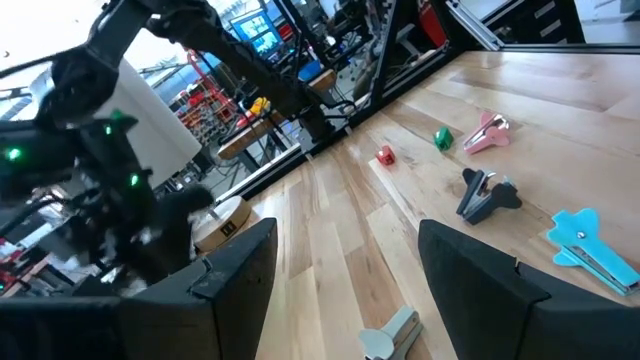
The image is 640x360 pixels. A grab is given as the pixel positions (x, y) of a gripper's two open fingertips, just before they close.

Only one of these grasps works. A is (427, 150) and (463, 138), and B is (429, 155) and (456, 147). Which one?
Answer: A

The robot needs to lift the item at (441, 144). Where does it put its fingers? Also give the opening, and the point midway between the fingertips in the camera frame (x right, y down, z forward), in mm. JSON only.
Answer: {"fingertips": [[431, 146], [458, 138]], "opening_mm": 39, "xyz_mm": [173, -58, 456]}

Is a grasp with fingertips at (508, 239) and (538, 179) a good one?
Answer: No

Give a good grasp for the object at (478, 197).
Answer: [[458, 201], [530, 197]]

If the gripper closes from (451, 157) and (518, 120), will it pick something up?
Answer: Yes

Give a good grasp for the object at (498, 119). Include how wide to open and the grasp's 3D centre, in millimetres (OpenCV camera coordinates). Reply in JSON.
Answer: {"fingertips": [[460, 151], [516, 129]], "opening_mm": 66, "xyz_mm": [202, -52, 395]}

